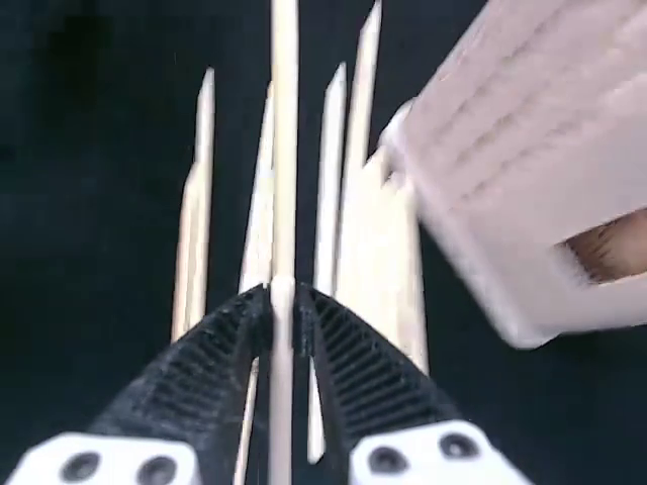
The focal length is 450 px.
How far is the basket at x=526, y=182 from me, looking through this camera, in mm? 199
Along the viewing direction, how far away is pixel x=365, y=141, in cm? 26.0
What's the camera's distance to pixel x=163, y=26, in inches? 9.9
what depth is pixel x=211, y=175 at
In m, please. 0.237
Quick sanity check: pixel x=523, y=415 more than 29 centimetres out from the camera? nope
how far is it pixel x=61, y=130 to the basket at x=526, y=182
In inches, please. 8.8
